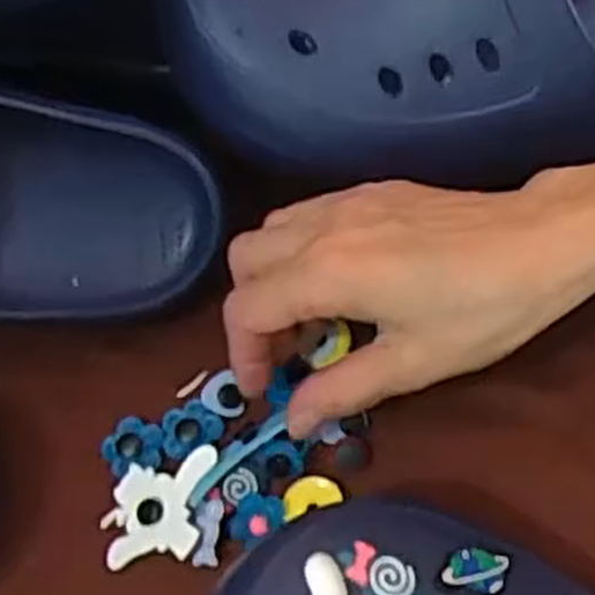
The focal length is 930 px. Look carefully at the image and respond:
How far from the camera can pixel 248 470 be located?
37.8 cm

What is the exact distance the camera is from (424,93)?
0.349 m

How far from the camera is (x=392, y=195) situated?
32.8cm

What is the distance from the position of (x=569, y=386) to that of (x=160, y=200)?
0.186 m

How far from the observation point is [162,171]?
38.8 cm

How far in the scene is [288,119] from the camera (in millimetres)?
362

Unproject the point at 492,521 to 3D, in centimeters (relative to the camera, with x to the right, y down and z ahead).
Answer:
(7.6, 8.7, 36.2)

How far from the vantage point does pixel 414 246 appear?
0.309 m

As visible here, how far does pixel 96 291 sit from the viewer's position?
1.287 ft

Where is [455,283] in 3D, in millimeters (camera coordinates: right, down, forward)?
(52, -5, 303)

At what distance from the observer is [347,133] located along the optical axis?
14.25 inches

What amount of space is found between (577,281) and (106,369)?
214 mm

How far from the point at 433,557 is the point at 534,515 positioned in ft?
0.276

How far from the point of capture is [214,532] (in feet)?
1.213

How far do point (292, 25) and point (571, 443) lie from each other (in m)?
0.197

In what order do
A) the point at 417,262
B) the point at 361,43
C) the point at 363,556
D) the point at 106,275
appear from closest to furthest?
the point at 363,556, the point at 417,262, the point at 361,43, the point at 106,275

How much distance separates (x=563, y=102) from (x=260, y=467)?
0.618 feet

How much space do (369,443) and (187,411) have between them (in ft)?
0.252

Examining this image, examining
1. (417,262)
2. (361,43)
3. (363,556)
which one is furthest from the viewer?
(361,43)

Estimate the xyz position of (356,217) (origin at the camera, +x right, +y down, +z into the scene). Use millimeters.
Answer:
(21, -28, 321)

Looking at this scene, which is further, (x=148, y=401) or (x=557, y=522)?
(x=148, y=401)

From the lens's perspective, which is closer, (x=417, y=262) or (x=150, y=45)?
(x=417, y=262)
